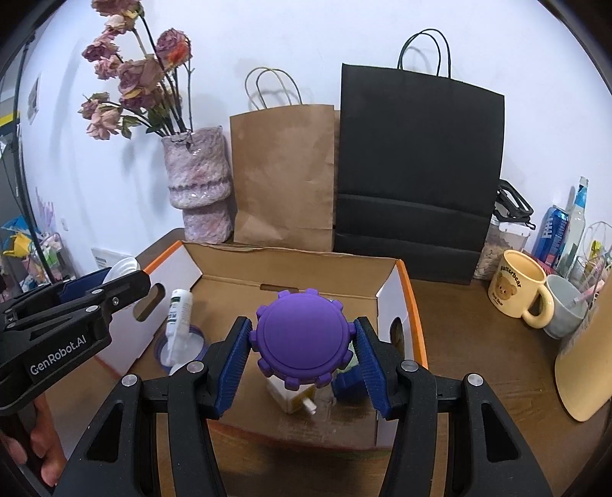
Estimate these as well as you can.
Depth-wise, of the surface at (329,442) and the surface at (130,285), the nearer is the surface at (130,285).
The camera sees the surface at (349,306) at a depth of 0.308m.
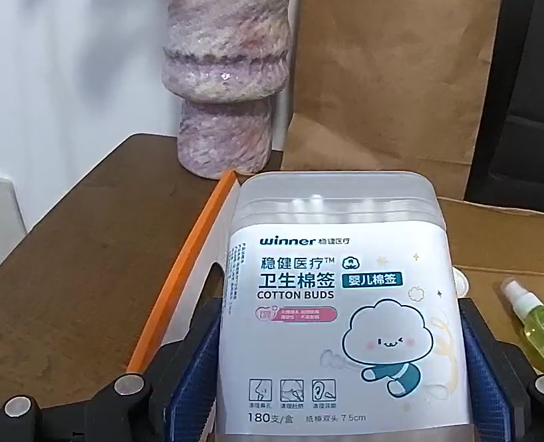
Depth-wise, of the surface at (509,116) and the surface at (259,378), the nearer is the surface at (259,378).
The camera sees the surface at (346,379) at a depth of 0.085m.
